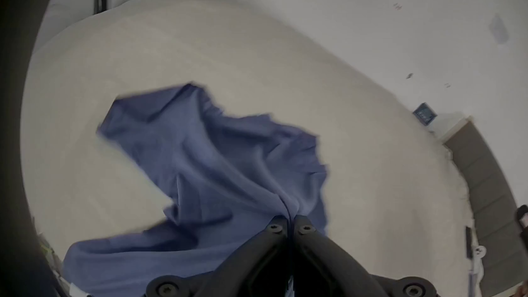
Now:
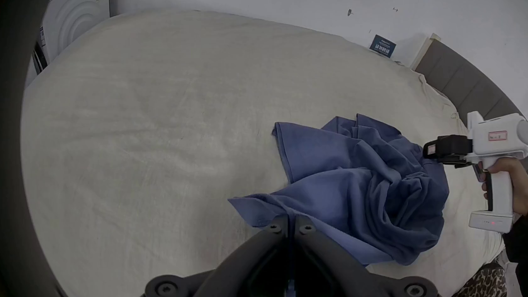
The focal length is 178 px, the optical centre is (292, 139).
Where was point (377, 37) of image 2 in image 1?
[423, 104]
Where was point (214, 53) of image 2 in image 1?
[311, 93]
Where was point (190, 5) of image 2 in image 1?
[270, 12]
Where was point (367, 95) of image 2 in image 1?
[412, 171]
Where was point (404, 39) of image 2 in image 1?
[445, 113]
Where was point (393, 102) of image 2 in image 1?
[427, 179]
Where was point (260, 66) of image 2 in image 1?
[348, 124]
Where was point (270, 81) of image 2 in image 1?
[357, 144]
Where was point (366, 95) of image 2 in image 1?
[412, 170]
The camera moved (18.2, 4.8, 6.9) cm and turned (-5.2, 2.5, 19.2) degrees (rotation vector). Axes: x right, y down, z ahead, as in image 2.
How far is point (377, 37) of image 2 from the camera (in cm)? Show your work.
Match in image 1: (423, 104)
Lens distortion: too large to triangulate
Estimated depth ≈ 95.0 cm
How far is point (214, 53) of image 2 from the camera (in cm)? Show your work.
Match in image 1: (311, 93)
Lens distortion: too large to triangulate
Estimated depth ≈ 39.8 cm
